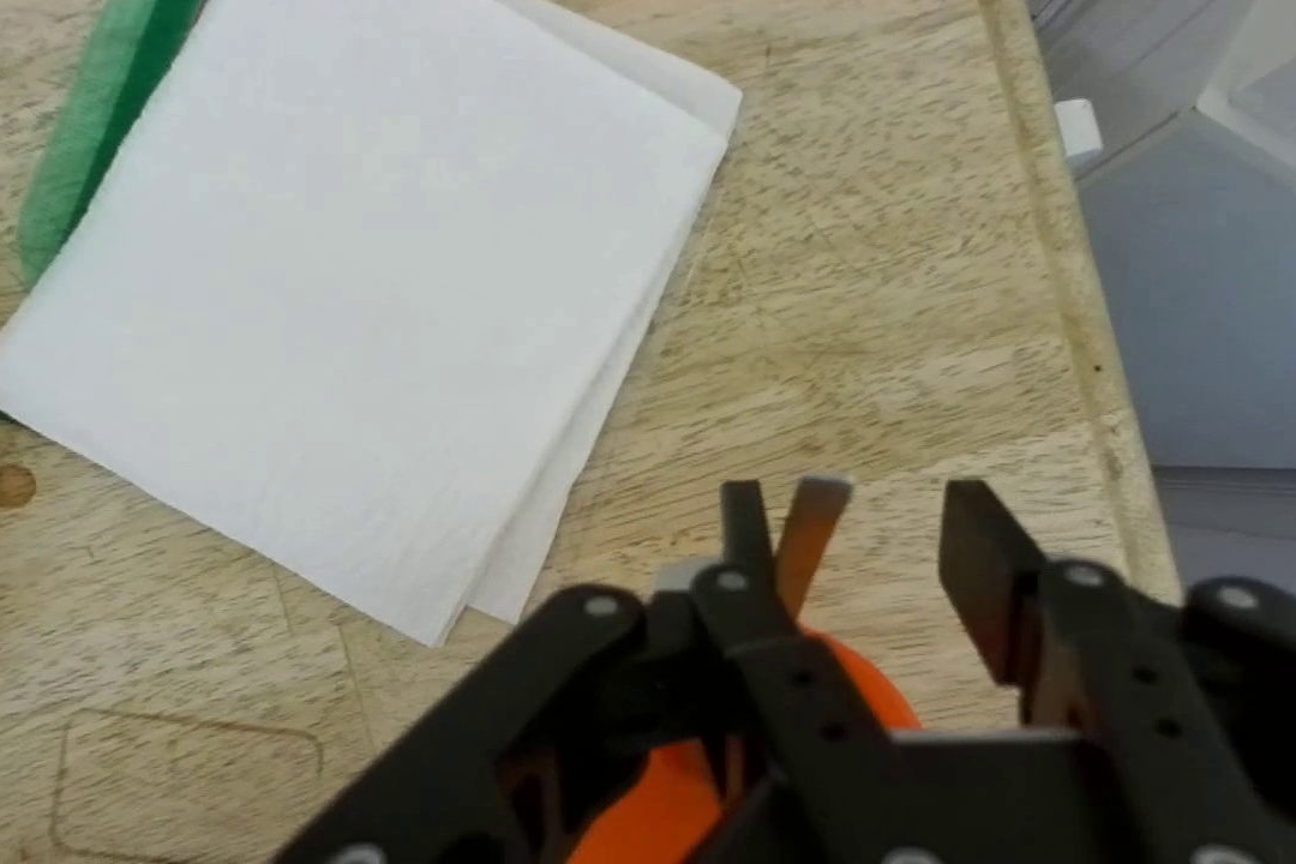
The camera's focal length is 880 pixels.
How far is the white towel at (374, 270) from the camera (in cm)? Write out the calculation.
Actual size ~ 15.1 cm
Endpoints: (119, 154), (622, 383)
Apparent size = sqrt((622 - 119)**2 + (383 - 154)**2) = 553 px
Depth = focal length * actual size / apparent size = 880 * 15.1 / 553 = 24.0 cm
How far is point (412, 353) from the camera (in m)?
0.243
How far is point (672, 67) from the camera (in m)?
0.249
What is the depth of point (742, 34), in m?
0.252
